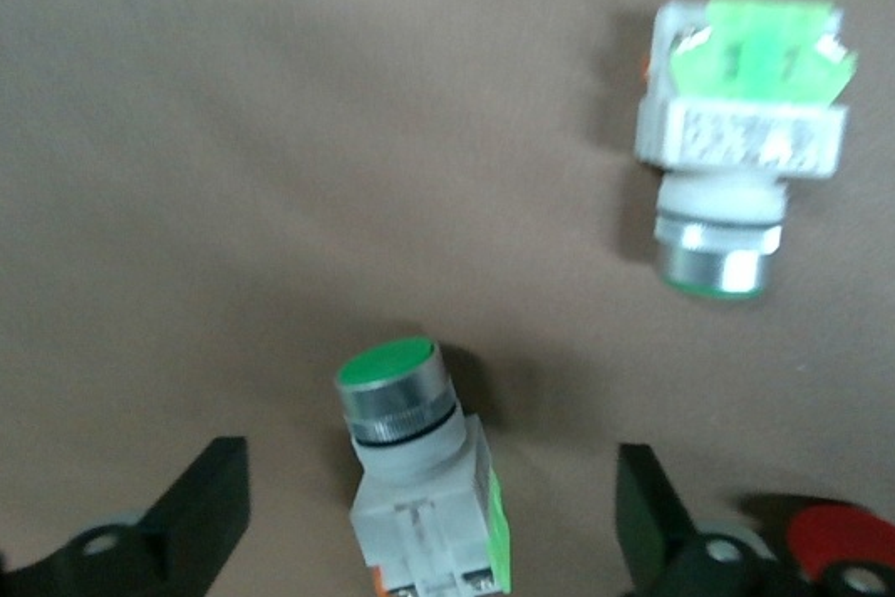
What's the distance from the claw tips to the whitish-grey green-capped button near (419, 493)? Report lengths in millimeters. approx. 17 millimeters
